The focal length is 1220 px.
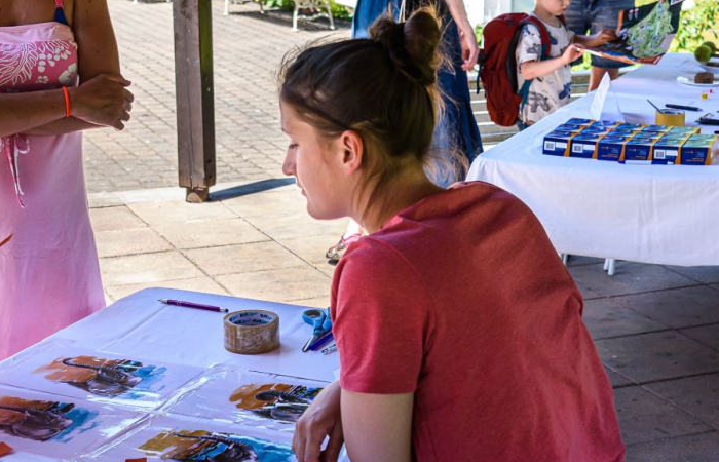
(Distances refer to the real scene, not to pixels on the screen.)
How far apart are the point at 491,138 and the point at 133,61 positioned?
4234mm

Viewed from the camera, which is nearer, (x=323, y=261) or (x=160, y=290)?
(x=160, y=290)

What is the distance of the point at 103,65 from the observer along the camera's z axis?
2.82 meters

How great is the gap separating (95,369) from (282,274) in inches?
113

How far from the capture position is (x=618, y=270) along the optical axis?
209 inches

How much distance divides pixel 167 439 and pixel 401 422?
42 cm

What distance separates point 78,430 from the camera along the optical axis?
75.2 inches

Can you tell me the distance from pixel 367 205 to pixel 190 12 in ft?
14.0

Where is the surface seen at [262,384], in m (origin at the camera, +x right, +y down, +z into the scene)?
(-0.17, 0.27, 2.11)

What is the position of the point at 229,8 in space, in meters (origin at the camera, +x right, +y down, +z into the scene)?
(-1.40, -2.40, 13.15)

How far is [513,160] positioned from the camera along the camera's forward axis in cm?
362

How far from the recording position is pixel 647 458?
3.54m

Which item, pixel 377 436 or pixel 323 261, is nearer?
pixel 377 436

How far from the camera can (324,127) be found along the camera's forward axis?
177 cm

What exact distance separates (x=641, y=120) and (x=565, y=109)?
35 cm

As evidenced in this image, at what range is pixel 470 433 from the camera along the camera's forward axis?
5.43 feet

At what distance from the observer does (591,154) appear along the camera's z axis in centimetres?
364

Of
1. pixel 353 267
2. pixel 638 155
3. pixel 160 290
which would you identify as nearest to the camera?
pixel 353 267

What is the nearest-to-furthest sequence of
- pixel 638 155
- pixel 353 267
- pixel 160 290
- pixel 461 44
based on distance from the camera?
pixel 353 267 < pixel 160 290 < pixel 638 155 < pixel 461 44

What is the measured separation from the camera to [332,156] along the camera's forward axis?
1.78 m

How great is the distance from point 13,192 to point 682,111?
244cm

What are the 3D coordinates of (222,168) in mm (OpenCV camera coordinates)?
(-772, -350, 6884)

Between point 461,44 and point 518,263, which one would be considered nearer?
point 518,263
